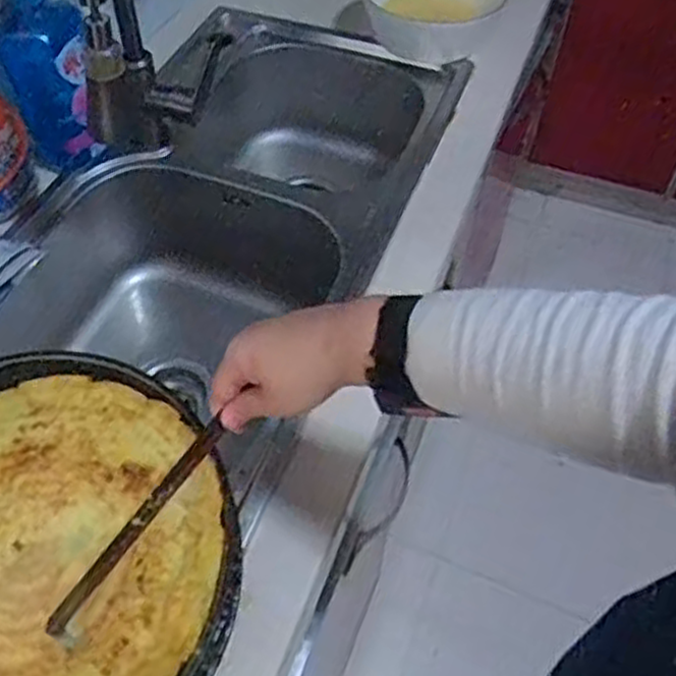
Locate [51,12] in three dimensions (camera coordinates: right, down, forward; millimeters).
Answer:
(-301, -341, 747)

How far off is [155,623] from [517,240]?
181.4 centimetres

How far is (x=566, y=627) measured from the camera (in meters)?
1.469

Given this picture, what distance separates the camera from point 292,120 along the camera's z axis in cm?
116.9

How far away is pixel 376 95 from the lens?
1.133m

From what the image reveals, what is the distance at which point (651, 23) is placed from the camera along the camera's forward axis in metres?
1.780

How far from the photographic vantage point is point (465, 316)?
492 millimetres

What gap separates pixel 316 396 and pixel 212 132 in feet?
2.409

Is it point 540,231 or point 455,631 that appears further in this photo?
point 540,231

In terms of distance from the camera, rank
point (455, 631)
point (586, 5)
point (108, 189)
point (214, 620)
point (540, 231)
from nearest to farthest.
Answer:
point (214, 620) < point (108, 189) < point (455, 631) < point (586, 5) < point (540, 231)

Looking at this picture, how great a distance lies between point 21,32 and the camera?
0.745 meters

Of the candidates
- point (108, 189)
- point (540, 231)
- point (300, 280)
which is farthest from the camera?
point (540, 231)

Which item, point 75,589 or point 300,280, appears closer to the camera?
point 75,589

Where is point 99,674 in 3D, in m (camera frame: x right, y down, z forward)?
(-0.158, 0.218, 0.531)

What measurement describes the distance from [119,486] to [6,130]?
1.337 feet

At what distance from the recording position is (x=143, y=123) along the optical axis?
0.891m

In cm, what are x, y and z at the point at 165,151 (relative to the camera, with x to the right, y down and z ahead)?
(-21.5, -23.2, 92.3)

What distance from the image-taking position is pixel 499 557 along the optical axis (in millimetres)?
1488

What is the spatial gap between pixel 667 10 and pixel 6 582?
1776mm

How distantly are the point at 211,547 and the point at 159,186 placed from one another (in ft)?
1.619

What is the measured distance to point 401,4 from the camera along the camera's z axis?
44.10 inches

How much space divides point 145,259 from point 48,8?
13.85 inches

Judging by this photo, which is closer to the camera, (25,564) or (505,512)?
(25,564)
